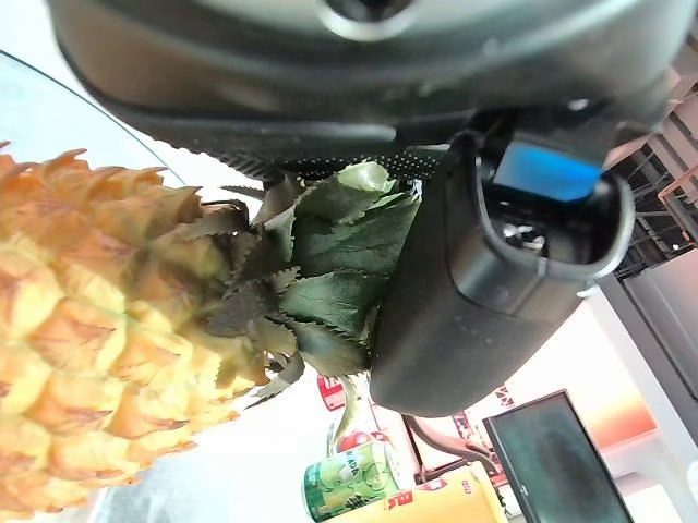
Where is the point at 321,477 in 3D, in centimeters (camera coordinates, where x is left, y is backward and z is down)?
(4.8, -36.8, 22.3)

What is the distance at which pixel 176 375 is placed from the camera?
8.9cm

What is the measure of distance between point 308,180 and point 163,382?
0.215 ft

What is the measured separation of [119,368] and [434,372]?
0.077 meters

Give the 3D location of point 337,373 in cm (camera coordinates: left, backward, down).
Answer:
(0.7, -9.0, 2.6)

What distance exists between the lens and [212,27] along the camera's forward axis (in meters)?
0.040

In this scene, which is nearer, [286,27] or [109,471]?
[286,27]

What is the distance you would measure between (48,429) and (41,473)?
14 millimetres

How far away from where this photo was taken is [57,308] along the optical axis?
76 mm

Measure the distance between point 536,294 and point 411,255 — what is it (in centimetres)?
2.5

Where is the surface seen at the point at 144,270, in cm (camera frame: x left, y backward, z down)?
(5.6, -8.4, -0.1)

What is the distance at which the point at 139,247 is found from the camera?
0.085 metres

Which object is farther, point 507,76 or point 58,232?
point 58,232

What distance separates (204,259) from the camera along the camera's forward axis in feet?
0.292

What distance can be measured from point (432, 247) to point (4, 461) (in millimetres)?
108

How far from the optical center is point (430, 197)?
6.5 cm

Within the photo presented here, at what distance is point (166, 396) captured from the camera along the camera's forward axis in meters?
0.090

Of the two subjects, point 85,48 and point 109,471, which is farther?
point 109,471

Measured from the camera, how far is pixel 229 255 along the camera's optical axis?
93 millimetres

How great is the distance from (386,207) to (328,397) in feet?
1.452

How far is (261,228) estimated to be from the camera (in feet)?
0.271
